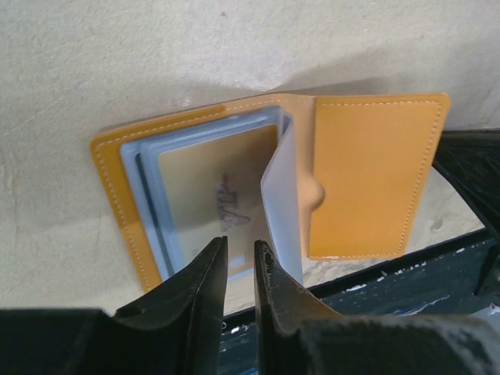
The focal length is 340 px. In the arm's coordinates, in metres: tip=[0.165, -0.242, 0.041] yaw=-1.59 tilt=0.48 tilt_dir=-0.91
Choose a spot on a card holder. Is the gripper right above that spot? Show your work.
Card holder: at (355, 142)
Going straight down, the gripper lands at: (219, 207)
Gap right in the picture ≈ 0.061 m
Gap up in the picture ≈ 0.036 m
Picture right, in the arm's axes = (cos(yaw), sin(yaw)) = (cos(-1.59), sin(-1.59)) = (-0.019, -1.000)
Picture up, in the arm's axes = (-sin(yaw), cos(yaw)) = (1.000, -0.019)
Move = gap right × picture right + gap up × picture up = 0.061 × (-0.019, -1.000) + 0.036 × (1.000, -0.019) = (0.035, -0.062) m
New position = tip + move = (0.165, -0.242) + (0.035, -0.062) = (0.200, -0.304) m
Distance to move = √(0.035² + (-0.062)²) = 0.071 m
Lined up (within 0.02 m)? 0.071 ≥ 0.02, so no
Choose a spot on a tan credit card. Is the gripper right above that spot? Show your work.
Tan credit card: at (212, 169)
Going straight down, the gripper lands at: (219, 207)
Gap right in the picture ≈ -0.001 m
Gap up in the picture ≈ 0.023 m
Picture right, in the arm's axes = (cos(yaw), sin(yaw)) = (cos(-1.59), sin(-1.59)) = (-0.019, -1.000)
Picture up, in the arm's axes = (-sin(yaw), cos(yaw)) = (1.000, -0.019)
Move = gap right × picture right + gap up × picture up = -0.001 × (-0.019, -1.000) + 0.023 × (1.000, -0.019) = (0.023, 0.001) m
New position = tip + move = (0.165, -0.242) + (0.023, 0.001) = (0.188, -0.241) m
Distance to move = √(0.023² + 0.001²) = 0.023 m
Lined up (within 0.02 m)? 0.023 ≥ 0.02, so no
